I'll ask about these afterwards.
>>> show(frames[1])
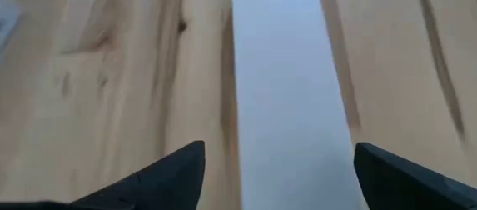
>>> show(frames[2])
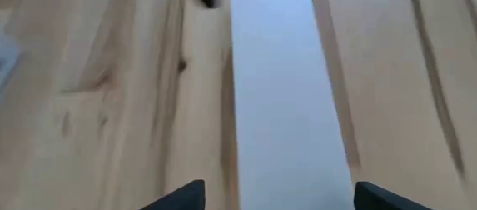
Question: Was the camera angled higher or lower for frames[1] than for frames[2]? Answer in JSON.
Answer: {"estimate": "lower"}

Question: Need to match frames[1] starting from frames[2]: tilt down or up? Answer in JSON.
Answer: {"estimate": "down"}

